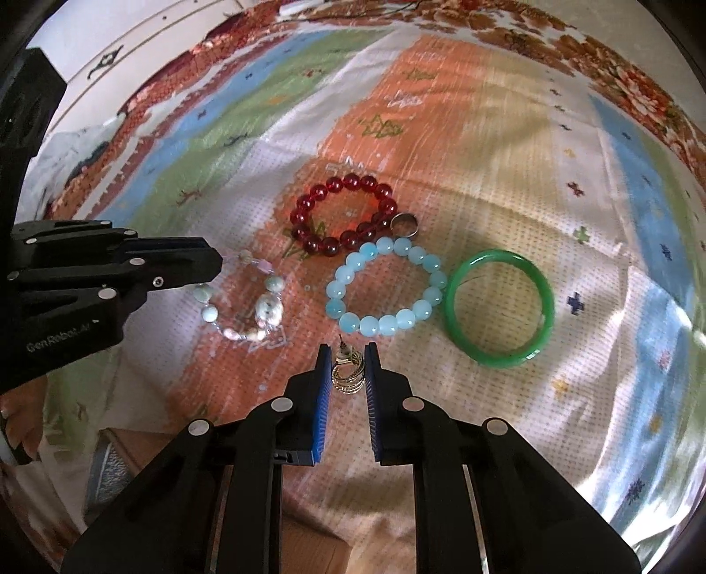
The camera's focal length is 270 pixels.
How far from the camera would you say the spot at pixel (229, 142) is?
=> Its depth is about 23.9 cm.
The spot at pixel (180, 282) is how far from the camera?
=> I'd estimate 10.7 cm.
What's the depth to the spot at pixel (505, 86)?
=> It's roughly 23.4 cm from the lens.
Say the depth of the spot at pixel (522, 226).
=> Approximately 16.2 cm.
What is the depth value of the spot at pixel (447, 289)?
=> Depth: 15.4 cm.
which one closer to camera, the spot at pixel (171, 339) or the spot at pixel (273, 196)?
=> That would be the spot at pixel (171, 339).
